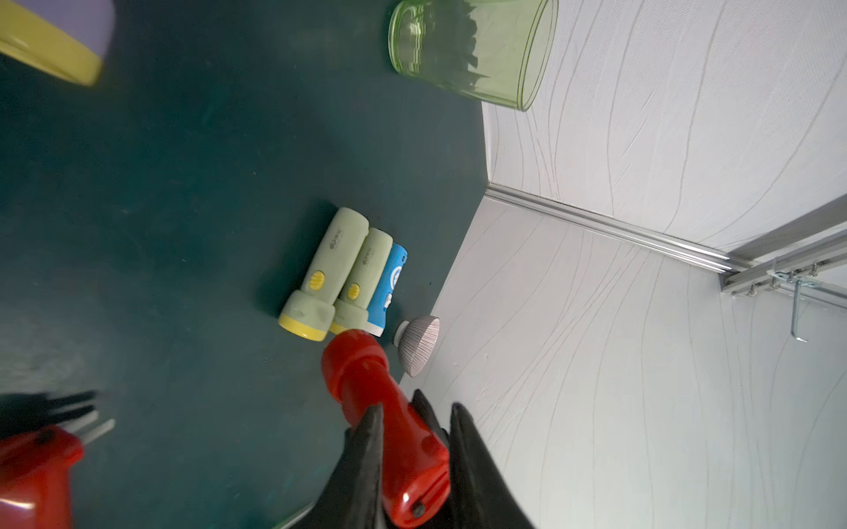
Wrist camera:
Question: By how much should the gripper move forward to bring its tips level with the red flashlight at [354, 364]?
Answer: 8.3 centimetres

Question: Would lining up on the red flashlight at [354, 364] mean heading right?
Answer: nope

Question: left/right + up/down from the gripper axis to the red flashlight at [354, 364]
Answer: left by 4.3 centimetres, down by 6.2 centimetres

